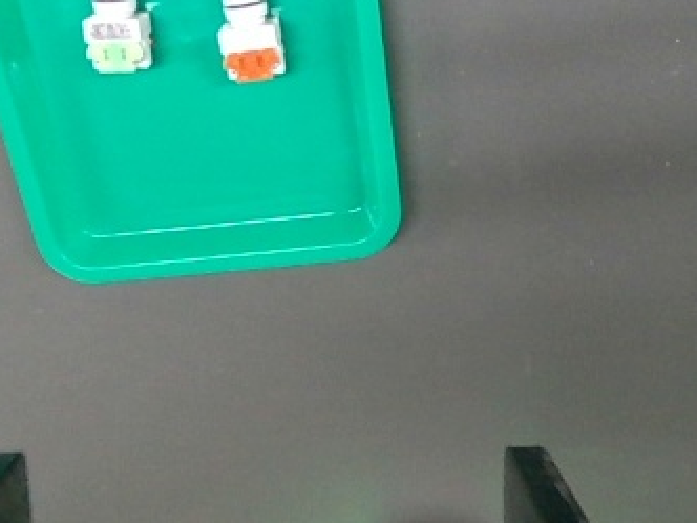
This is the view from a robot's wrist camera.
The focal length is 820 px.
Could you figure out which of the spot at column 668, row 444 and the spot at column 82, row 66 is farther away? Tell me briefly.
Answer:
I'd go with the spot at column 668, row 444.
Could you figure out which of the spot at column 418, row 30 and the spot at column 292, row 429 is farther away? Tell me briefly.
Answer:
I'd go with the spot at column 292, row 429.
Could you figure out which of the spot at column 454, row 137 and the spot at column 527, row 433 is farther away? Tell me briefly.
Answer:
I'd go with the spot at column 527, row 433.
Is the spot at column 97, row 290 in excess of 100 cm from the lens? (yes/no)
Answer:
no
